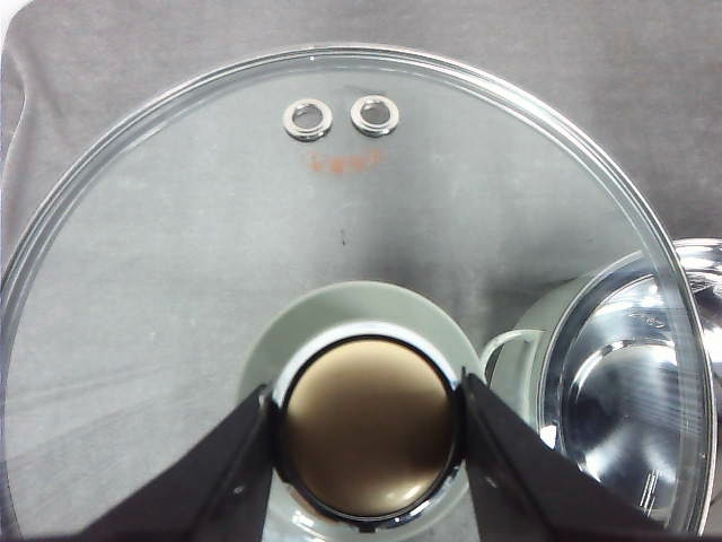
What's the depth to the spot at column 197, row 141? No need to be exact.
52 centimetres.

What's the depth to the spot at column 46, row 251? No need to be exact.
17 centimetres.

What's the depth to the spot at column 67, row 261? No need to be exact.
48 centimetres.

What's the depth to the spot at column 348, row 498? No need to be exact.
11 centimetres.

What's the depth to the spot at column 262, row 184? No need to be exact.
51 centimetres.

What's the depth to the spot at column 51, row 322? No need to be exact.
47 centimetres.

